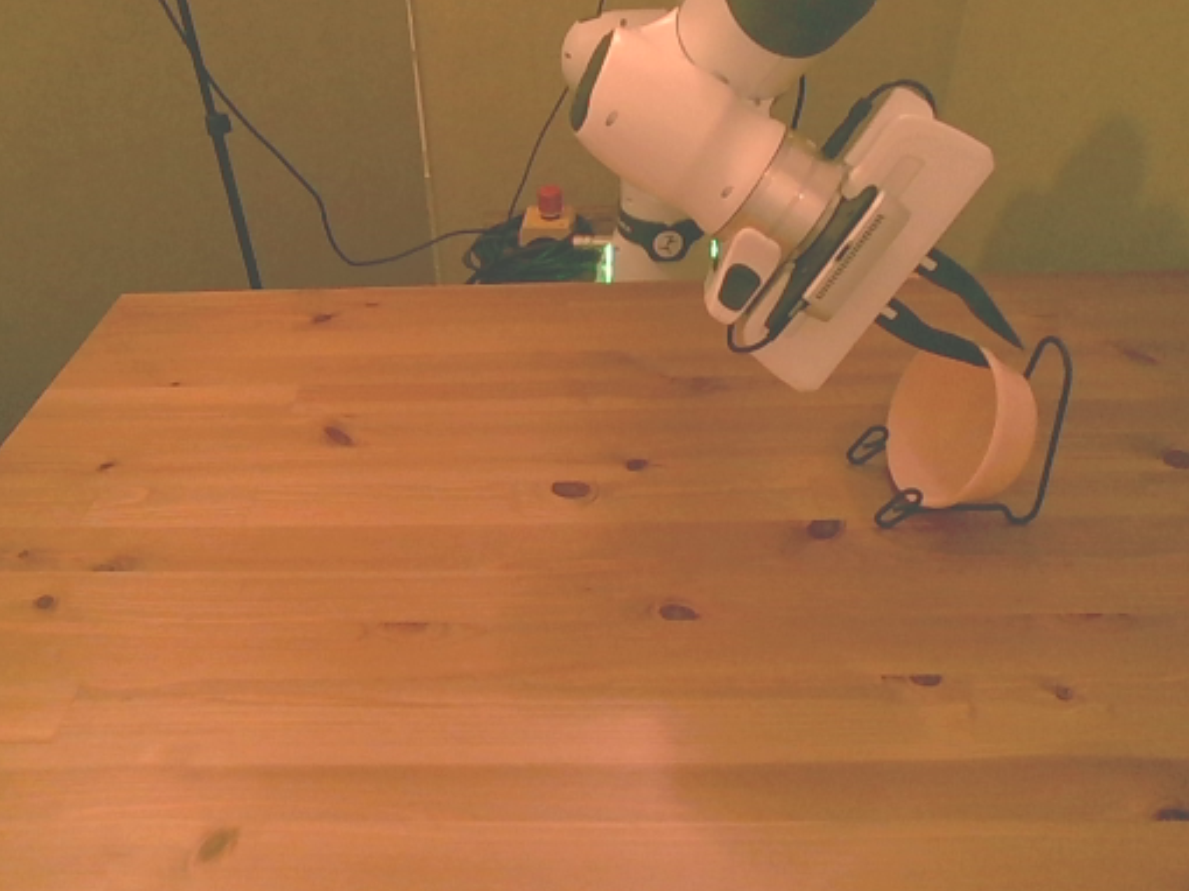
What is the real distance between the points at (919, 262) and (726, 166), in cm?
15.0
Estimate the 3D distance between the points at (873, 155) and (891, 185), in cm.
2.4
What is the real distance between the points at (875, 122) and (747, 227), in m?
0.108
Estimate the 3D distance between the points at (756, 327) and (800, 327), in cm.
3.1
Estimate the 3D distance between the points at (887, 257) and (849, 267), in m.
0.024
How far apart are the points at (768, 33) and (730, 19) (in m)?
0.027
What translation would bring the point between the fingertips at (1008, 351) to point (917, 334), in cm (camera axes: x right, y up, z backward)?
-6.5, 1.1, 0.6
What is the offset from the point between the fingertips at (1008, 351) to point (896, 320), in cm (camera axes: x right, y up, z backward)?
-8.0, 2.1, 0.7
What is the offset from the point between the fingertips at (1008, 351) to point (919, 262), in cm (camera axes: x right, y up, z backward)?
-7.0, 5.9, 2.0
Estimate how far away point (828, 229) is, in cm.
59.7
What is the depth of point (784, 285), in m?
0.615
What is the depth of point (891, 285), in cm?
61.6
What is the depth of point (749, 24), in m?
0.565
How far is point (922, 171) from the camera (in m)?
0.591
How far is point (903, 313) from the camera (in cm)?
62.7
